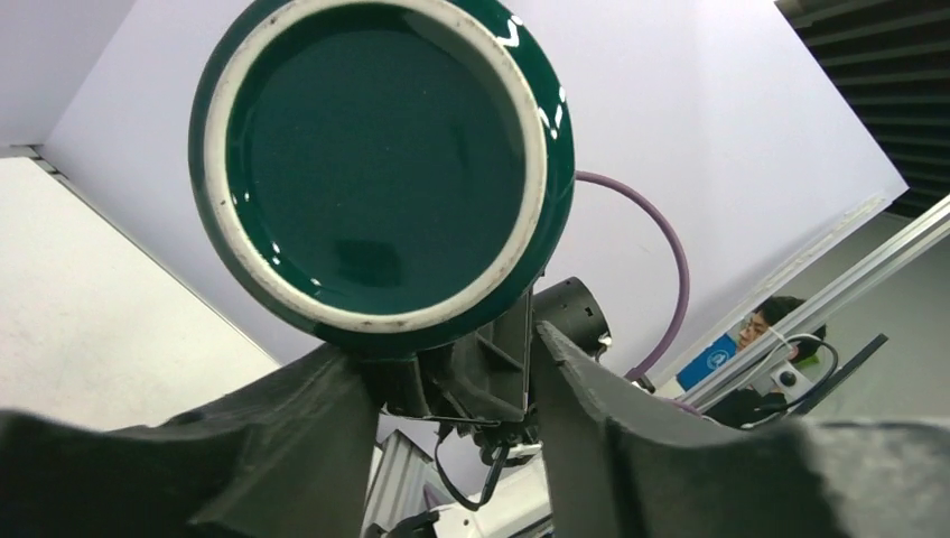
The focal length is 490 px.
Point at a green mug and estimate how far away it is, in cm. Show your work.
Pixel: (381, 140)
Edge pixels: (192, 177), (573, 177)
Size in the image = 573 - 192 = 381 px
Real size: about 7.4 cm
Depth = focal length * real size / size in the image = 490 * 7.4 / 381 = 9.5 cm
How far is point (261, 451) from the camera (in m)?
0.063
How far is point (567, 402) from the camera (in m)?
0.087
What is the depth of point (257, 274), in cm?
9.6
